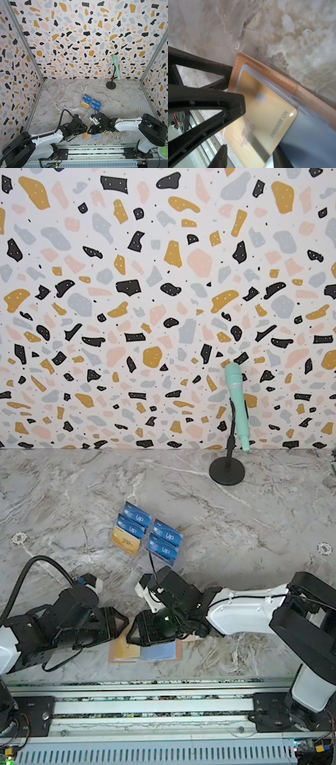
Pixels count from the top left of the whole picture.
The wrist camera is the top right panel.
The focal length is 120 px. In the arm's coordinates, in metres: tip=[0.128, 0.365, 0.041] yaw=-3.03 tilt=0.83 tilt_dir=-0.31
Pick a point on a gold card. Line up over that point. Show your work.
Gold card: pixel (265, 118)
Where the gripper would land: (256, 145)
Gap right in the picture ~ 0.009 m
Gap up in the picture ~ 0.025 m
Picture right, in the arm's axes = (cos(yaw), sin(yaw)) = (cos(-3.03), sin(-3.03)) = (-0.994, -0.111)
Picture up, in the arm's axes = (-sin(yaw), cos(yaw)) = (0.111, -0.994)
Move = gap right * picture right + gap up * picture up = 0.009 * (-0.994, -0.111) + 0.025 * (0.111, -0.994) = (-0.006, -0.026) m
Goal = tip + move = (0.128, 0.365) + (-0.006, -0.026) = (0.122, 0.339) m
Distance to move = sqrt((-0.006)**2 + (-0.026)**2) = 0.027 m
Lined up before the move (within 0.02 m)? 0.027 >= 0.02, so no
